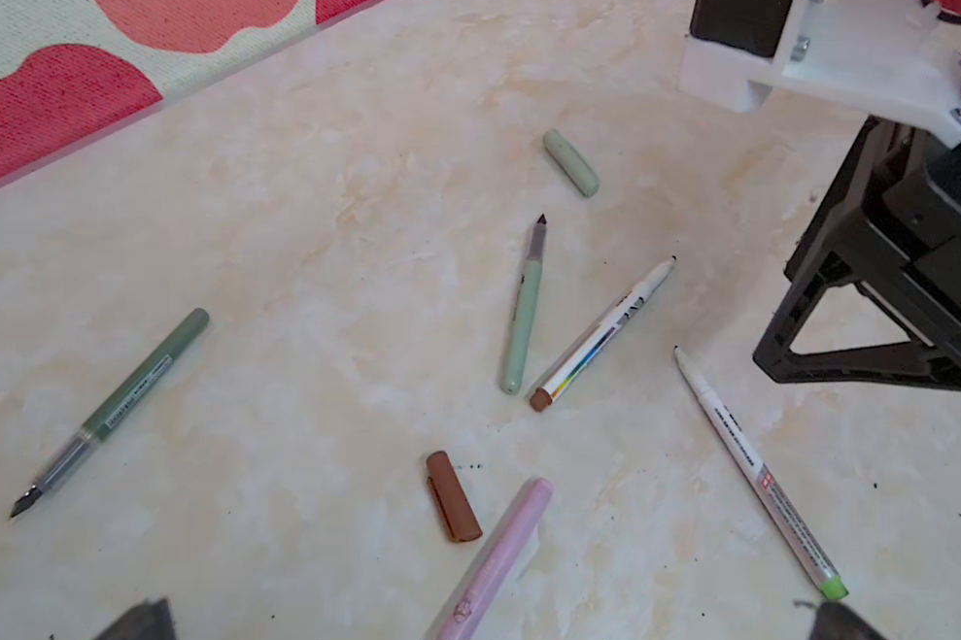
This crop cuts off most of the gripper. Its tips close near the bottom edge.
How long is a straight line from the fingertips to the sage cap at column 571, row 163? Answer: 14.7 inches
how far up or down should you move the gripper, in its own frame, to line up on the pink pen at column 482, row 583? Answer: 6.1 inches down
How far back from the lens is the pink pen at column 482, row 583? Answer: 11.1 inches
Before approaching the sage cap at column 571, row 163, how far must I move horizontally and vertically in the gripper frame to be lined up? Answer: 2.5 inches right; 2.3 inches down
